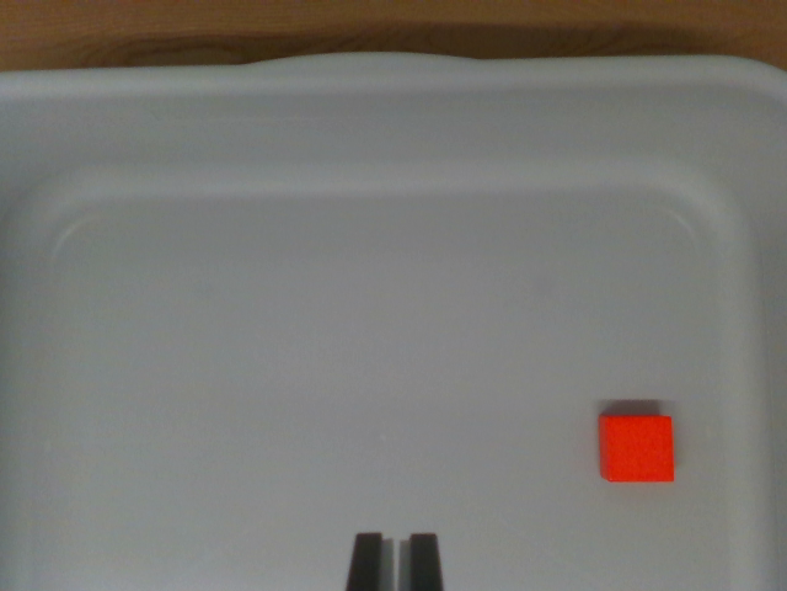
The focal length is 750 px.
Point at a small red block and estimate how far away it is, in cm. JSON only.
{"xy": [636, 447], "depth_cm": 51.0}
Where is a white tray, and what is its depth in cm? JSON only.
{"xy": [394, 112], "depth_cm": 48.2}
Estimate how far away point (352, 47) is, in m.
0.559
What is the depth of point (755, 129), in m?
0.486
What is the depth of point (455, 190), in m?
0.545
